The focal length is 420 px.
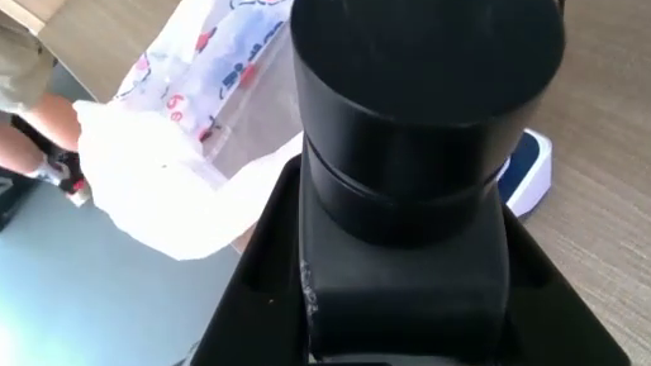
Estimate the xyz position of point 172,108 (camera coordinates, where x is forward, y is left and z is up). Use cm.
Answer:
(37.6, 13.9, 6.8)

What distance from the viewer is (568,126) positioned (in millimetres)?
271

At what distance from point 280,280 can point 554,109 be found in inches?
10.50

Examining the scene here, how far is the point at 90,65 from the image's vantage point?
54.3cm

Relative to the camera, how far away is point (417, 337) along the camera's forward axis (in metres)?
0.073

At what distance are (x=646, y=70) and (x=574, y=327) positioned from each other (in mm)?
269

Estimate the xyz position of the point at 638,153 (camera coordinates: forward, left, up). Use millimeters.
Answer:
(246, -194, 18)

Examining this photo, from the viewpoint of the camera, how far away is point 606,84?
0.879 feet

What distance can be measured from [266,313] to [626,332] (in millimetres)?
234

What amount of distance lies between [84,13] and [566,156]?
0.650 metres

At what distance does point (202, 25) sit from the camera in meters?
0.377

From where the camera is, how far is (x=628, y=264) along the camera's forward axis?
9.01 inches

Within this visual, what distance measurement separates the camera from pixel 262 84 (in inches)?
15.56

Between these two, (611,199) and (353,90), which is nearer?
(353,90)

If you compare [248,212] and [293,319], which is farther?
[248,212]

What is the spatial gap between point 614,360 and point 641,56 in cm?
27.8

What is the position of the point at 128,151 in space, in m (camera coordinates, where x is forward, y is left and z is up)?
(0.316, 0.150, 0.024)

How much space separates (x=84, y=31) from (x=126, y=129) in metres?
0.375

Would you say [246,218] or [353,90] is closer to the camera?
[353,90]

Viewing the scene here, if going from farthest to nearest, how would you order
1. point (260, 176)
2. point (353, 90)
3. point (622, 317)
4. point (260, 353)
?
point (260, 176) > point (622, 317) > point (260, 353) > point (353, 90)

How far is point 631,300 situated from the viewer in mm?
223

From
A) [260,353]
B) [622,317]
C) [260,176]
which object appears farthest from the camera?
[260,176]

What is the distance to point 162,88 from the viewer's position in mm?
373
